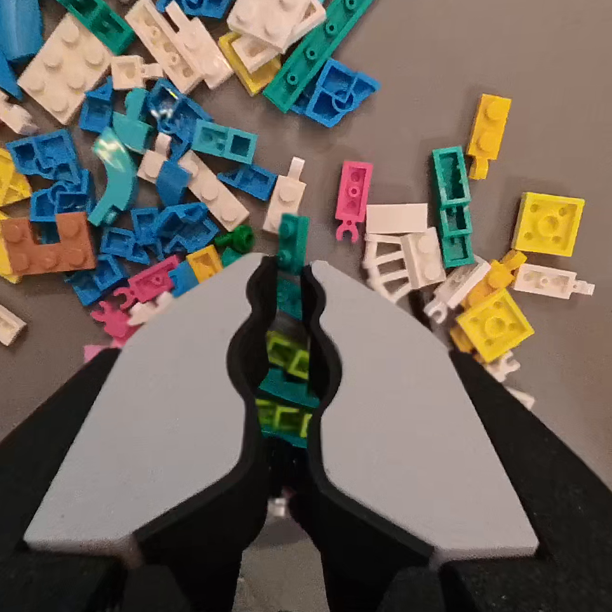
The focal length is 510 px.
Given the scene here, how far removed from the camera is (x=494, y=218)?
150mm

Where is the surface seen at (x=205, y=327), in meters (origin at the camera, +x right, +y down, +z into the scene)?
(-0.020, 0.004, 0.099)

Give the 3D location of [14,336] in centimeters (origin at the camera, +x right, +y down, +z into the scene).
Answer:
(-8.8, 0.9, 15.1)

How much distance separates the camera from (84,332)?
15.5 centimetres

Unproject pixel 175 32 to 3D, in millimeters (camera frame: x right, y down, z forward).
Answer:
(-35, -73, 134)

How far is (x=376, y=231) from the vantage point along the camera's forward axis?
14.5cm

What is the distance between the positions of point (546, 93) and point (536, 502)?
4.60 inches

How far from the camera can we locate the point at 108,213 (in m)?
0.141

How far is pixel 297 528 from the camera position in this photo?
171 millimetres

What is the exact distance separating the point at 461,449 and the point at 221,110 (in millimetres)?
110

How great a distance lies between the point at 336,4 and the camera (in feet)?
0.431

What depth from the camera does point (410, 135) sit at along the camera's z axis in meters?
0.144

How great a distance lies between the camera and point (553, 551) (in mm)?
64

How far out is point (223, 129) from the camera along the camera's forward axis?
0.136m
